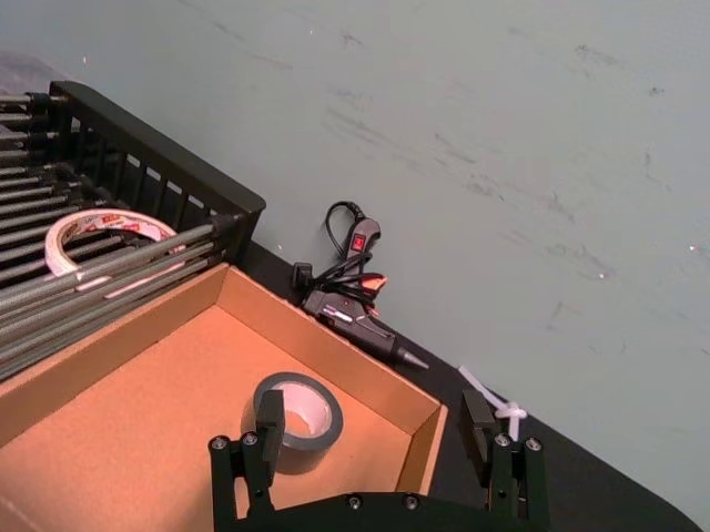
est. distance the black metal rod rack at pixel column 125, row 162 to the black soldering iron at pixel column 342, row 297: 21 centimetres
